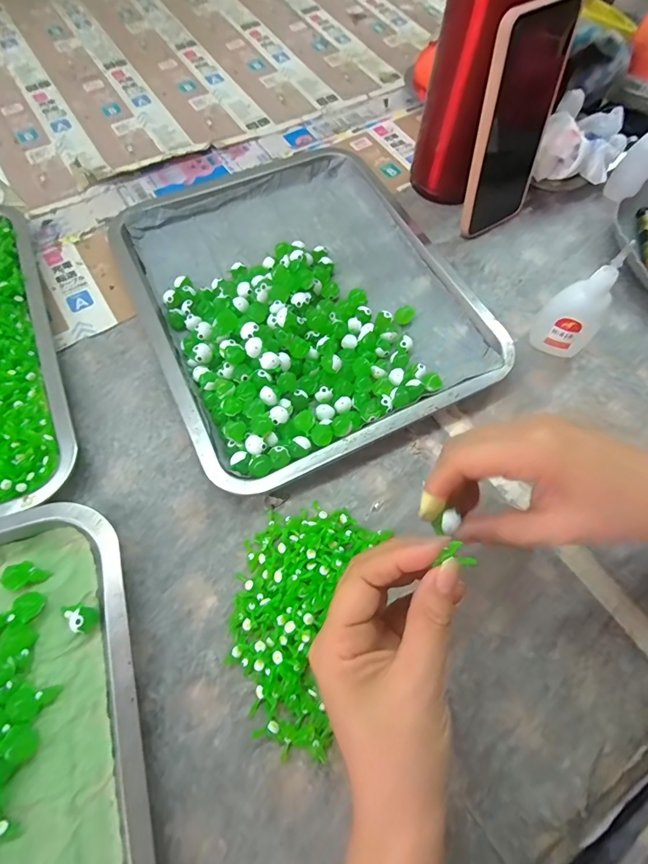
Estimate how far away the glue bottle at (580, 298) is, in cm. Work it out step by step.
Endpoints: (635, 240), (539, 350)
Physical span: about 11.3 cm
Span in pixels = sqrt((635 - 539)^2 + (350 - 240)^2) = 146 px
Focal length: about 420 px
Depth = focal length * physical span / span in pixels = 420 * 11.3 / 146 = 32.5 cm
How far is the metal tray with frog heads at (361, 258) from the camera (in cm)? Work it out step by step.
Endpoints: (196, 457), (504, 327)
Physical span: about 29.0 cm
Span in pixels = sqrt((504 - 196)^2 + (457 - 327)^2) = 334 px
Depth = focal length * physical span / span in pixels = 420 * 29.0 / 334 = 36.5 cm
